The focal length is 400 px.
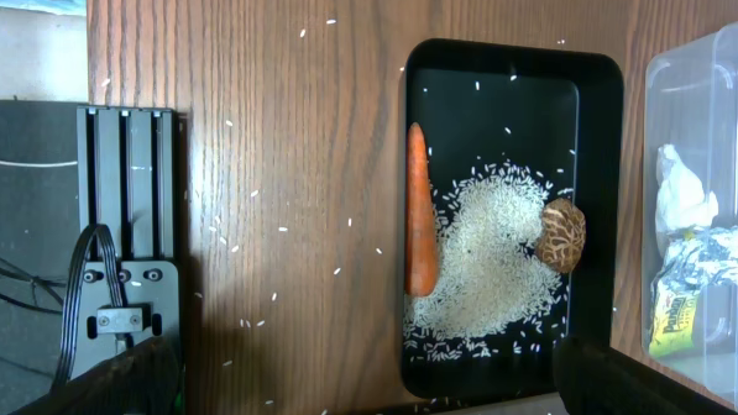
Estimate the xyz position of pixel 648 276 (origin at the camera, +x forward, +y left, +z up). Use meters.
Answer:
(0.385, -0.270, -0.066)

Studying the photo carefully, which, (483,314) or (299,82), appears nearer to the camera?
(299,82)

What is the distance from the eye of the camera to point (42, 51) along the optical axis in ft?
0.92

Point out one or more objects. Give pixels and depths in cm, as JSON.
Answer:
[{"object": "shallow black rectangular tray", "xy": [598, 177], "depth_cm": 34.5}]

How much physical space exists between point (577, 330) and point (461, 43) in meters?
0.27

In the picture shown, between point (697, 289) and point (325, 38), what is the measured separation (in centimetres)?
40.1

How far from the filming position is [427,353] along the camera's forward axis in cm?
34.2

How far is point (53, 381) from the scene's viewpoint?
25.5 cm

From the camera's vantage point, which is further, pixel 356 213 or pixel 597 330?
pixel 597 330

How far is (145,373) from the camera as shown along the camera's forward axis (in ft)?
0.27

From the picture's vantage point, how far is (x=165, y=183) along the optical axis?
27.5 cm

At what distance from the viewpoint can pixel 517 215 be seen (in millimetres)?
351

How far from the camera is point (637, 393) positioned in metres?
0.07

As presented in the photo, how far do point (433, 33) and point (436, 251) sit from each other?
0.578ft

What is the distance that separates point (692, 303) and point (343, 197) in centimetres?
34.4

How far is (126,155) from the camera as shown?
269mm

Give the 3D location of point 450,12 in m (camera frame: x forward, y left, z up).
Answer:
(0.330, -0.066, 0.159)
